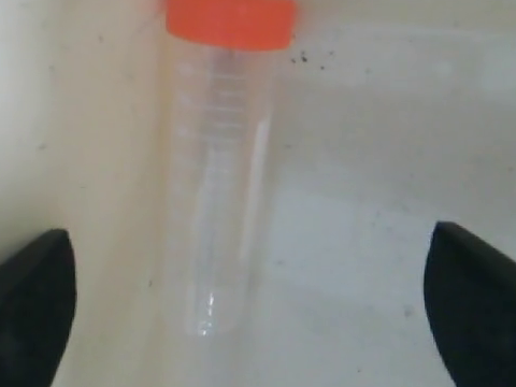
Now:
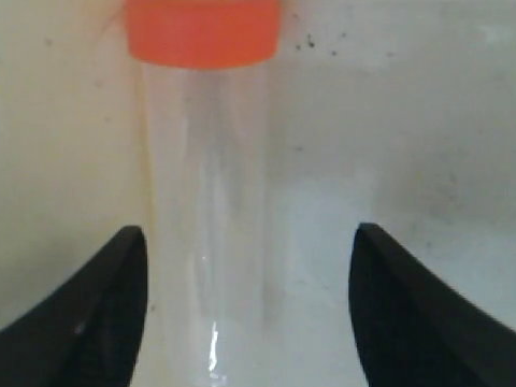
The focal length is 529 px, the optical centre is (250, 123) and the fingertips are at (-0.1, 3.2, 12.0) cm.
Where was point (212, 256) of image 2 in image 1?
[212, 220]
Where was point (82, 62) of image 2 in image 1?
[121, 53]
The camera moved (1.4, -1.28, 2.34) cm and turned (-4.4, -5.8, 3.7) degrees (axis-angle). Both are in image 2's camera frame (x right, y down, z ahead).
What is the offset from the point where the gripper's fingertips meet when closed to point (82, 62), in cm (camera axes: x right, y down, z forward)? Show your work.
Same point in image 1: (121, 53)
Lens distortion: small
Corrected for the turn = (121, 53) rotated by (4.4, 5.8, -3.7) degrees = (170, 20)
Parallax in x = 170 − 82 = 88 px
Pixels from centre = 170 − 250 = -80 px
Depth = (focal length × move right − pixels from centre × move ahead) ÷ parallax = (529 × 1.4 − (-80) × 2.34) ÷ 88 = (740.6 − (-187.2)) ÷ 88 = 927.8 ÷ 88 = 10.5 cm
Right of the camera = (x − centre x) × depth ÷ focal length = (82 − 250) × 10.5 ÷ 529 = -3.3 cm
Down from the camera = (y − centre y) × depth ÷ focal length = (62 − 123) × 10.5 ÷ 529 = -1.2 cm
From the fingertips = (right, down, depth) − fingertips = (-3.3, -1.2, 10.5) − (-0.1, 3.2, 12.0) = (-3.2, -4.4, -1.5) cm
Is that point where the fingertips would close? no
